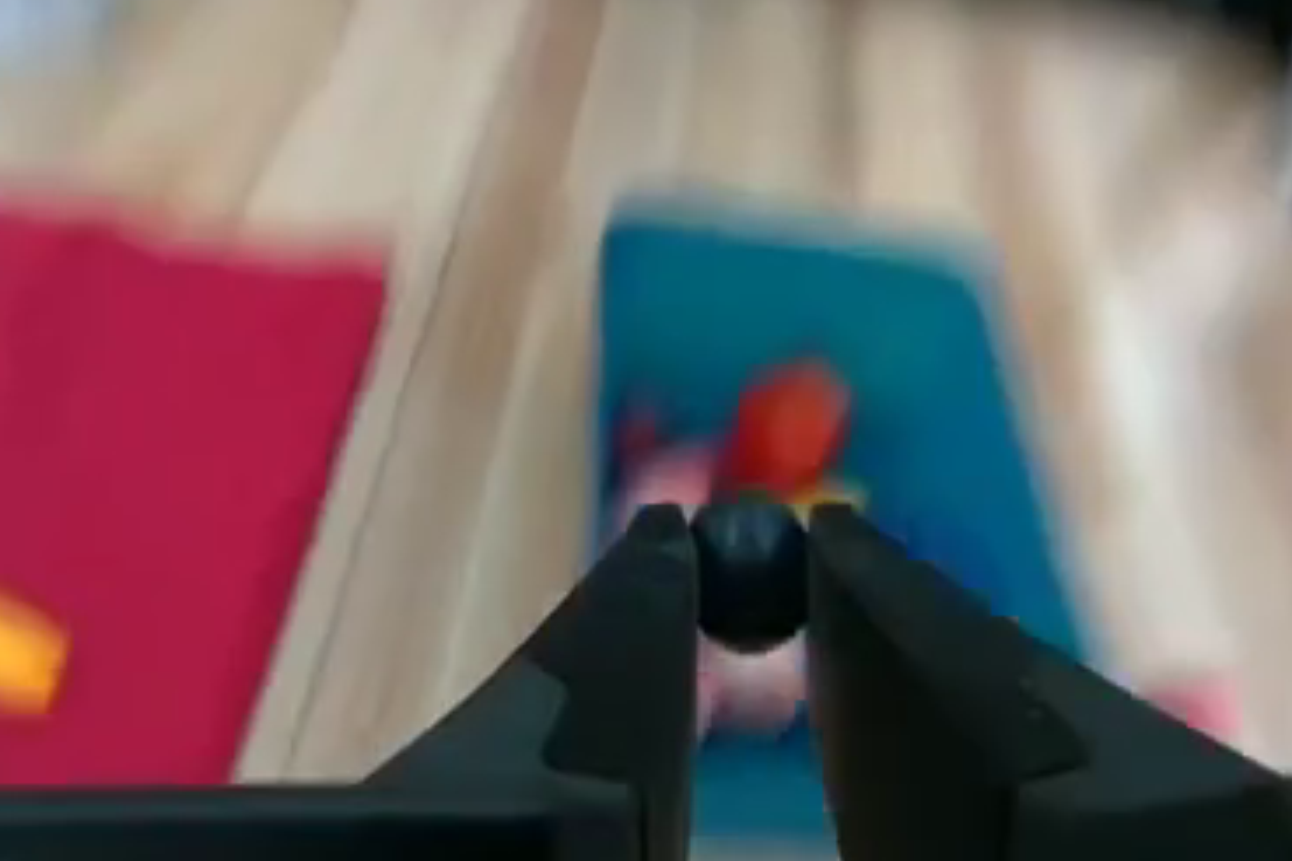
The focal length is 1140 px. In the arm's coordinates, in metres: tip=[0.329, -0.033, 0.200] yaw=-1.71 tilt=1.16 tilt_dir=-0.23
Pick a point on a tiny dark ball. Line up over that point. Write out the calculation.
Tiny dark ball: at (747, 530)
Spot straight below the gripper: (743, 558)
Offset right in the image ≈ -0.001 m
Offset up in the image ≈ 0.000 m
Image right, in the arm's axes = (cos(yaw), sin(yaw)) = (cos(-1.71), sin(-1.71)) = (-0.139, -0.990)
Image up, in the arm's axes = (-sin(yaw), cos(yaw)) = (0.990, -0.139)
Move = offset right · image right + offset up · image up = -0.001 · (-0.139, -0.990) + 0.000 · (0.990, -0.139) = (0.000, 0.001) m
New position = tip + move = (0.329, -0.033) + (0.000, 0.001) = (0.329, -0.032) m
Length of the move = √(0.000² + 0.001²) = 0.001 m
Lined up already (within 0.02 m)? 0.001 < 0.02, so yes
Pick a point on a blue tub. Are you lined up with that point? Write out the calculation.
Blue tub: at (740, 292)
Spot straight below the gripper: (743, 558)
Offset right in the image ≈ 0.056 m
Offset up in the image ≈ 0.227 m
Image right, in the arm's axes = (cos(yaw), sin(yaw)) = (cos(-1.71), sin(-1.71)) = (-0.139, -0.990)
Image up, in the arm's axes = (-sin(yaw), cos(yaw)) = (0.990, -0.139)
Move = offset right · image right + offset up · image up = 0.056 · (-0.139, -0.990) + 0.227 · (0.990, -0.139) = (0.217, -0.087) m
New position = tip + move = (0.329, -0.033) + (0.217, -0.087) = (0.546, -0.120) m
Length of the move = √(0.217² + (-0.087)²) = 0.234 m
Lined up (within 0.02 m)? 0.234 ≥ 0.02, so no
